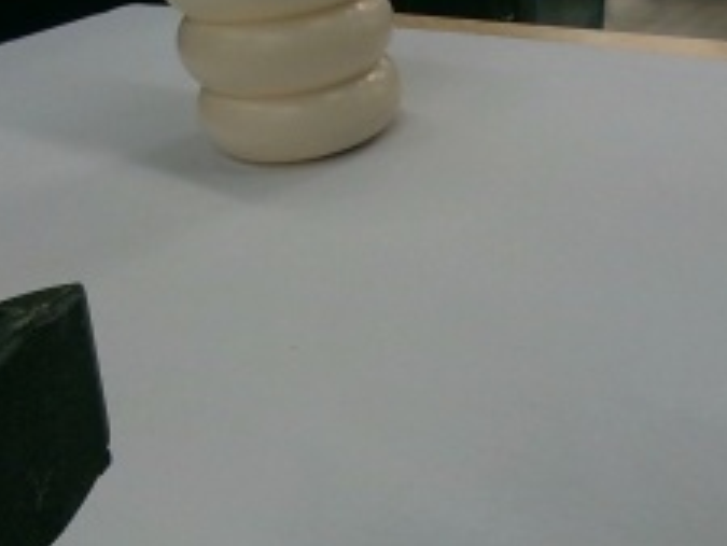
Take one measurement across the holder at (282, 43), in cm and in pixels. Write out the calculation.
Physical span ≈ 9.5 cm
Opposite edges: (179, 52), (388, 34)
Span in pixels = √((388 - 179)² + (52 - 34)²) = 210 px
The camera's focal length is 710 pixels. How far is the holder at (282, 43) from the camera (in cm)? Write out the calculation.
Depth = focal length · physical span / span in pixels = 710 · 9.5 / 210 = 32.1 cm
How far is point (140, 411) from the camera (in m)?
0.206
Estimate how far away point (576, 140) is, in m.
0.323
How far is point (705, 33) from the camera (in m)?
2.633
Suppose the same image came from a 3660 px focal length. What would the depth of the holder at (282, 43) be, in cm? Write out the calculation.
Depth = focal length · physical span / span in pixels = 3660 · 9.5 / 210 = 165.6 cm
